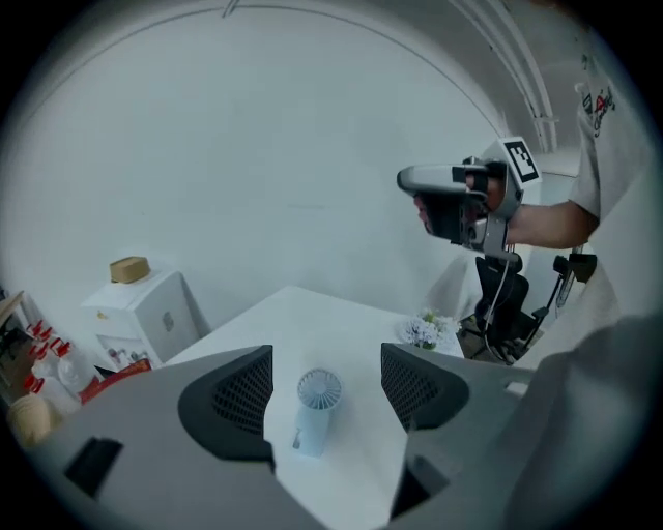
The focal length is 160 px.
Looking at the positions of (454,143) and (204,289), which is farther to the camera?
(454,143)

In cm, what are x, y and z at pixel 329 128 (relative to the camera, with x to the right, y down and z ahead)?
(-0.7, -54.1, 49.8)

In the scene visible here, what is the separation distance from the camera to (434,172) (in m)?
0.137

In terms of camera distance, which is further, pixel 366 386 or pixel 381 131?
pixel 381 131

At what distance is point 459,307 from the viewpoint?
57.21 inches

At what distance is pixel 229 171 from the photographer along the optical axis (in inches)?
17.44

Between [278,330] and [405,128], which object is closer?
[278,330]

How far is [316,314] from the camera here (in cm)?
45.0

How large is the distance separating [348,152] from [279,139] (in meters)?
0.276

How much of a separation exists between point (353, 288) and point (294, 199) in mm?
509

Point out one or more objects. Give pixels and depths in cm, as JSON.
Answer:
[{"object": "fan", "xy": [314, 411], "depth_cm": 19.9}]

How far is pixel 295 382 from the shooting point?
24.9 centimetres

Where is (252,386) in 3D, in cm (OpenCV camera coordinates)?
(-3.9, 5.9, 6.0)

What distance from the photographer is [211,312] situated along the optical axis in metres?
0.583

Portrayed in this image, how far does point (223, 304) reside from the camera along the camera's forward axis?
0.595 m

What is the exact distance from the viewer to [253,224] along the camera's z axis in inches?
21.20

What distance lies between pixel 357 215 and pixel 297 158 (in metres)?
0.338

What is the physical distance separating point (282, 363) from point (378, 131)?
0.904 m
